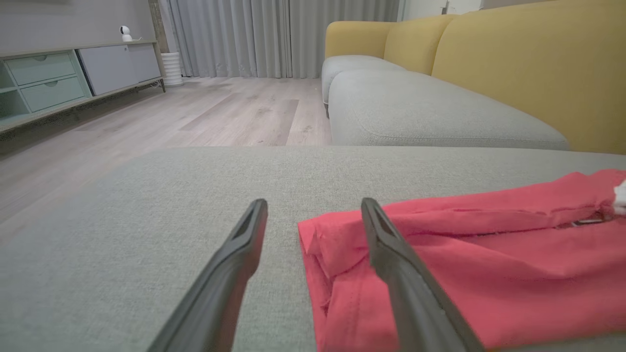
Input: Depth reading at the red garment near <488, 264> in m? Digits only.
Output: 0.151
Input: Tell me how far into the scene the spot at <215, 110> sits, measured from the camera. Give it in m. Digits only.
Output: 1.919
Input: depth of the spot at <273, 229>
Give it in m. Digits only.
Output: 0.217
